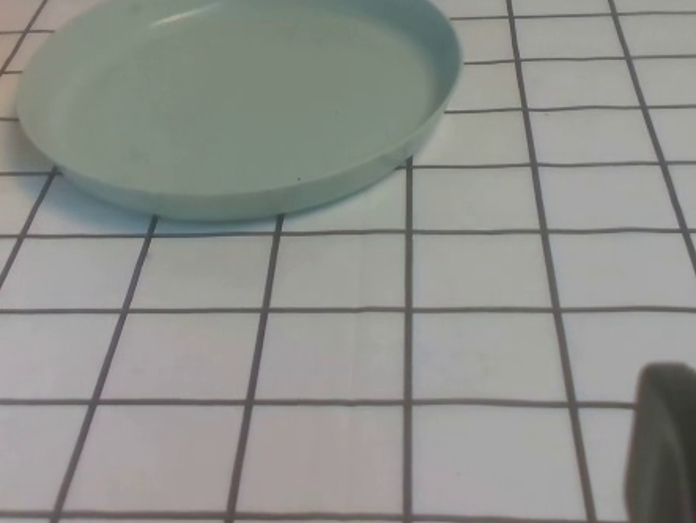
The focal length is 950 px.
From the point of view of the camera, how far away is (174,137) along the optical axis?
395 mm

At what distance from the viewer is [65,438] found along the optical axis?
28.2 centimetres

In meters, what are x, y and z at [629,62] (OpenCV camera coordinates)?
(0.124, -0.088, 0.425)

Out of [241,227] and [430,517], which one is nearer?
[430,517]

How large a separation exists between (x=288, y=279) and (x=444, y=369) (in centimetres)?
6.7

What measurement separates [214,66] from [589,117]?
0.167m

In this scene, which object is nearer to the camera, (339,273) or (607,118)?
(339,273)

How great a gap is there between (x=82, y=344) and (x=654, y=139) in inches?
9.13

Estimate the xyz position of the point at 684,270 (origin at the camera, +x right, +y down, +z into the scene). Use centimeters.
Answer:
(11.3, 0.3, 32.3)

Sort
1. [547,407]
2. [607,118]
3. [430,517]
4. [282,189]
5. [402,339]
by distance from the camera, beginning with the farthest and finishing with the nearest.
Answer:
[607,118] > [282,189] > [402,339] > [547,407] > [430,517]

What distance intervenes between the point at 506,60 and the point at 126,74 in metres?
0.172

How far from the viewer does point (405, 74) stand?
1.375 ft

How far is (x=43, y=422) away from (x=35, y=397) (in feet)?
0.036

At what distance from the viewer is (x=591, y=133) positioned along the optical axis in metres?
0.386

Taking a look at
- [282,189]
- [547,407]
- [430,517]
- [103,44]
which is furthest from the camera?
[103,44]

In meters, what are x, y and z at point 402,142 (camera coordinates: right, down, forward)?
(0.020, -0.045, 0.357)

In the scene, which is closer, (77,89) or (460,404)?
(460,404)

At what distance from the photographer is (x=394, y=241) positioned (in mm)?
342

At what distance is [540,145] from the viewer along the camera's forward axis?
1.251 ft

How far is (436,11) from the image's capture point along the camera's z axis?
0.426 meters

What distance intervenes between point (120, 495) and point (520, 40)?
28.5cm

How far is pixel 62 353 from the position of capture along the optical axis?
308 mm

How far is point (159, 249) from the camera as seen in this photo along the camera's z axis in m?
0.345
